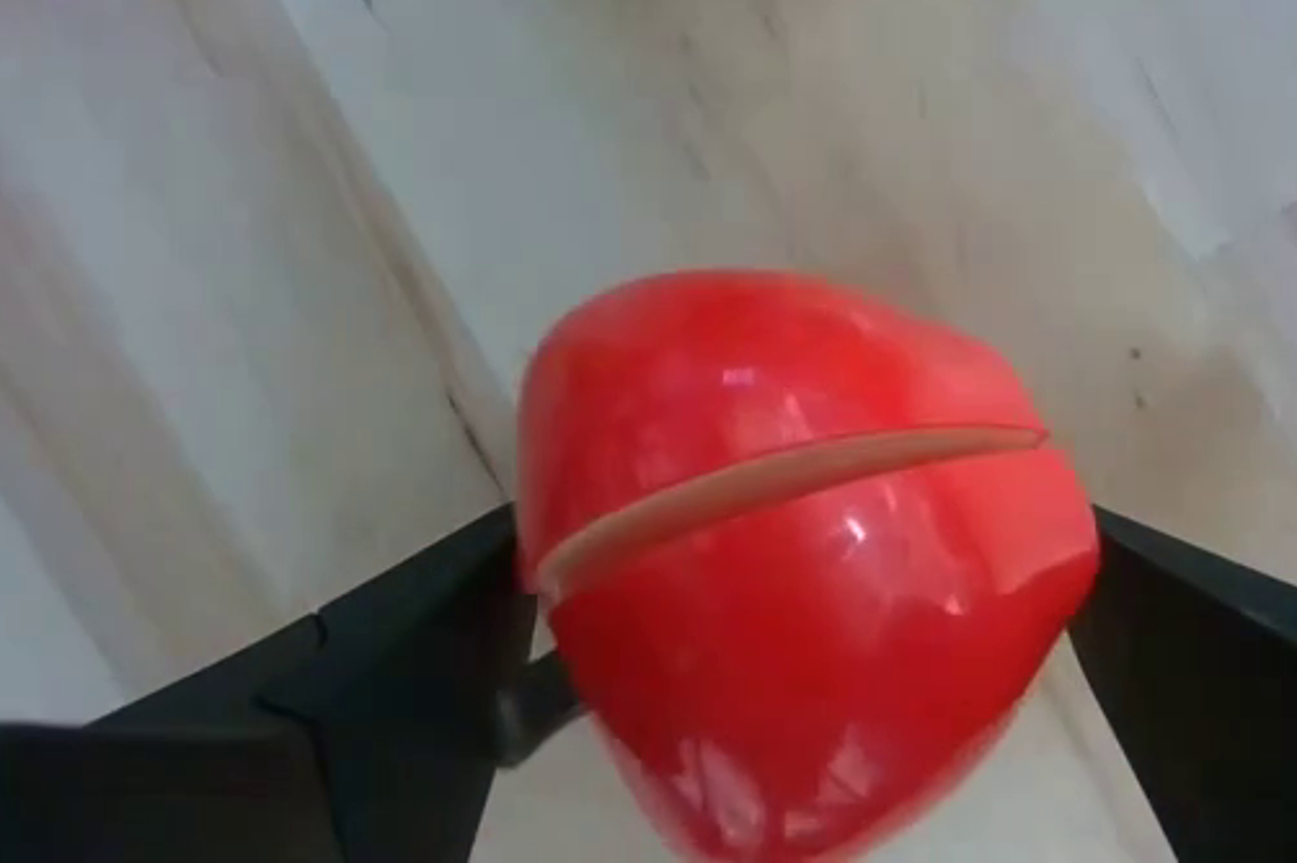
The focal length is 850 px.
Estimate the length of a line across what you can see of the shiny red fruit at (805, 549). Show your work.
Real size: about 5.4 cm
Opposite edges: (647, 279), (945, 786)
Apparent size = sqrt((945 - 647)^2 + (786 - 279)^2) = 588 px
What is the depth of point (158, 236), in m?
0.12
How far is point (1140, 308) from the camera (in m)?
0.11
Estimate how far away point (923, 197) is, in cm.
11.4
